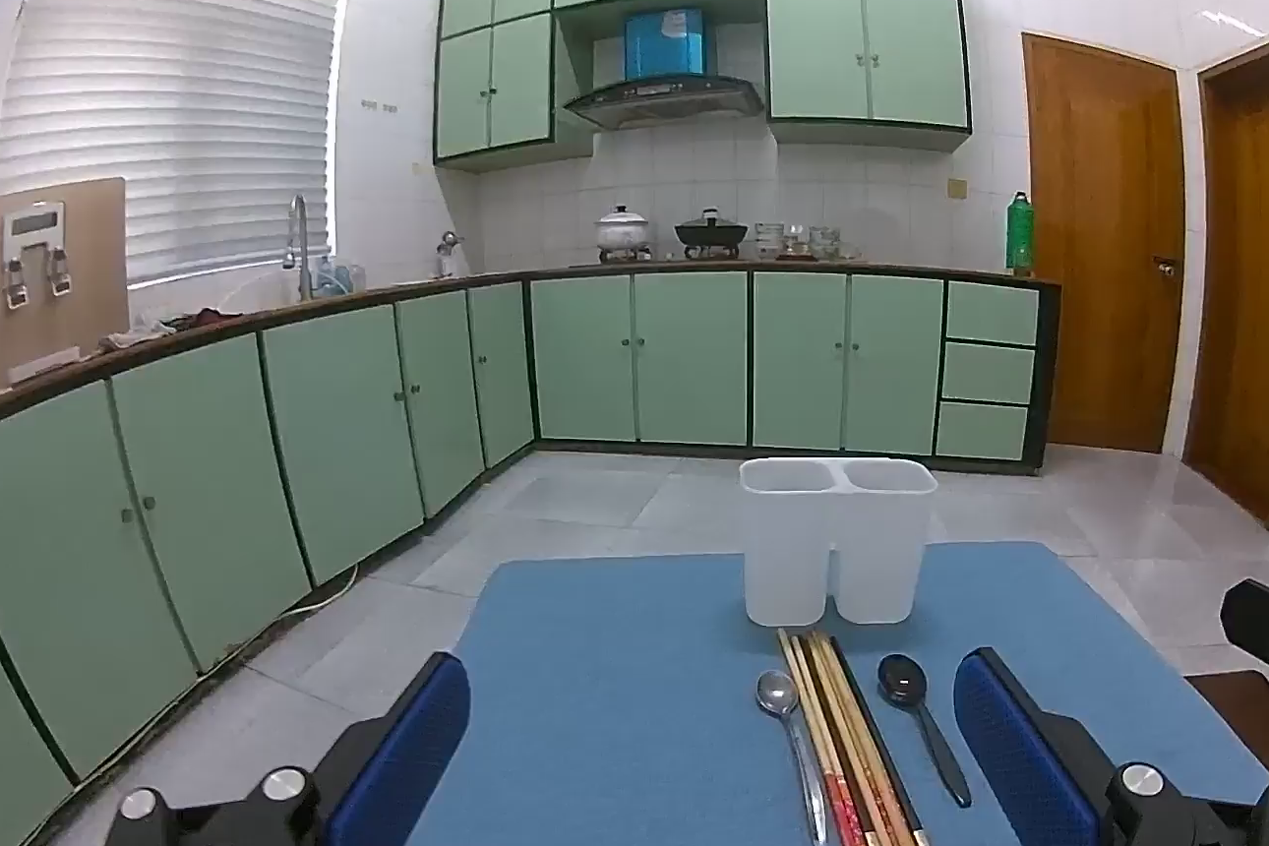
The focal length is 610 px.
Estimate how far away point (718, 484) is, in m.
2.148
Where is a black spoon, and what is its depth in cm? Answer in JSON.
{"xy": [899, 675], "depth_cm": 39.3}
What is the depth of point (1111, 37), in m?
1.786
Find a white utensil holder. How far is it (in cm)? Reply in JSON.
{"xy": [807, 507], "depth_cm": 43.1}
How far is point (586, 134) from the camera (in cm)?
242.6
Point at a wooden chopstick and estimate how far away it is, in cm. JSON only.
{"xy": [910, 817], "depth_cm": 28.6}
